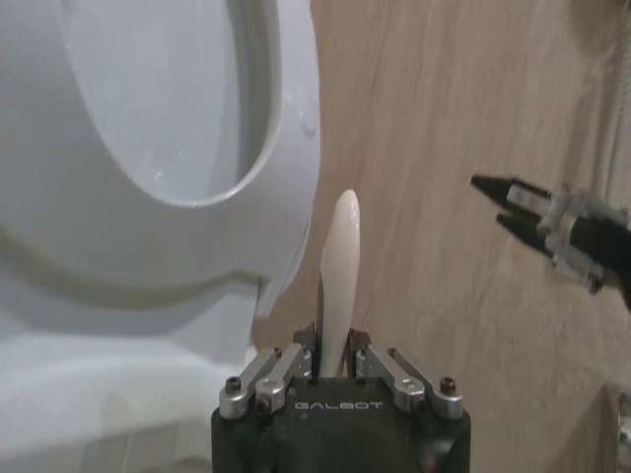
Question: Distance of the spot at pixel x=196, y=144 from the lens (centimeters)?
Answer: about 35.4 centimeters

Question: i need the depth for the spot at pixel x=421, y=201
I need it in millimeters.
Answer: about 629 millimeters

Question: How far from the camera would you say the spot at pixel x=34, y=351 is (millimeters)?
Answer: about 244 millimeters

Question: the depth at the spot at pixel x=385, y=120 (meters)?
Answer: about 0.704 meters

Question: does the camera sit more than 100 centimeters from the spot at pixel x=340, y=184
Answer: no

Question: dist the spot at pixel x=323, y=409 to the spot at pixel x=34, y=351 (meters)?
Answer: about 0.253 meters

